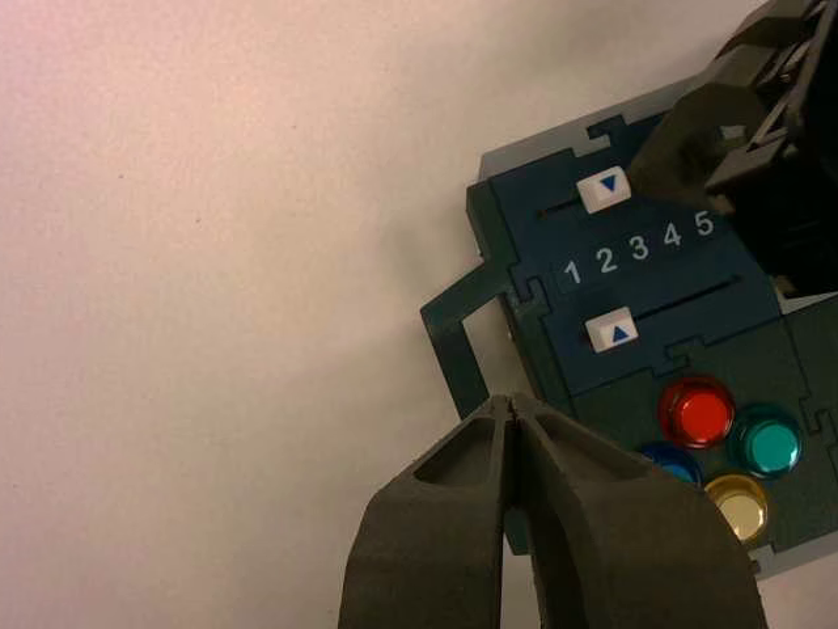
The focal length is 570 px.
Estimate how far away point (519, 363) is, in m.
0.317
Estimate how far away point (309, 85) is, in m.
0.317
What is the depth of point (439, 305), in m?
0.240
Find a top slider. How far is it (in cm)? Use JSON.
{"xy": [606, 189], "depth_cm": 22.5}
